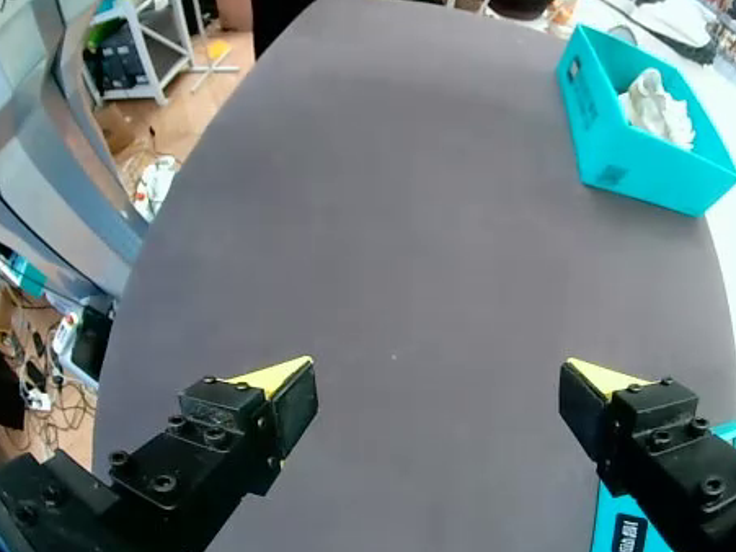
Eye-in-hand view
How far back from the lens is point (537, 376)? 351 mm
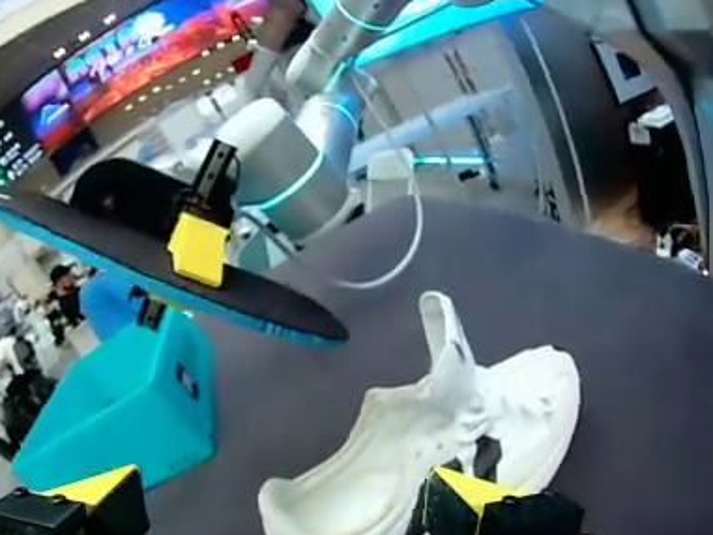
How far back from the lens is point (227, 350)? 738 mm
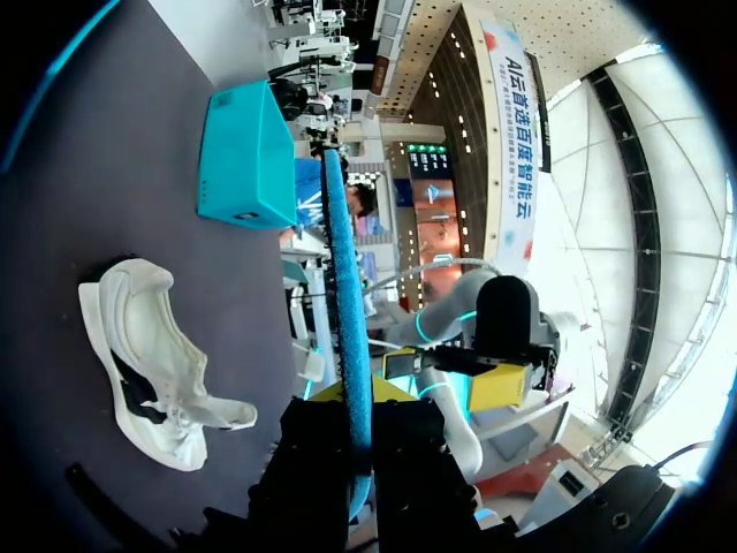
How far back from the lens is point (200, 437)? 222 mm
